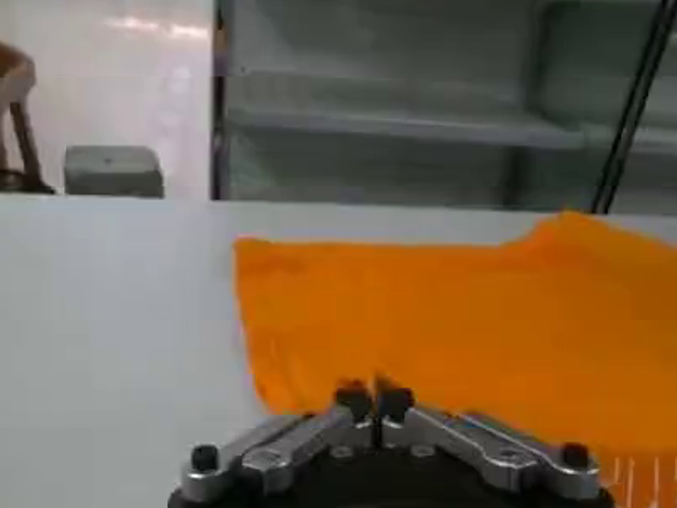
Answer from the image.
farther item, point column 185, row 419 vs the T-shirt at column 557, row 339: T-shirt at column 557, row 339
measured depth of point column 16, row 253 (millimetres): 451
farther from lens, point column 342, row 48 or point column 547, row 292: point column 342, row 48
point column 342, row 48–the T-shirt at column 557, row 339 distance (millimetres): 1308
d(point column 342, row 83, point column 105, row 192) (millimetres): 710
depth to point column 342, row 83 (millimetres): 1569
point column 285, row 139 depth estimate (millimetres): 1617
point column 105, row 192 distance from viewpoint (millimetres): 1486
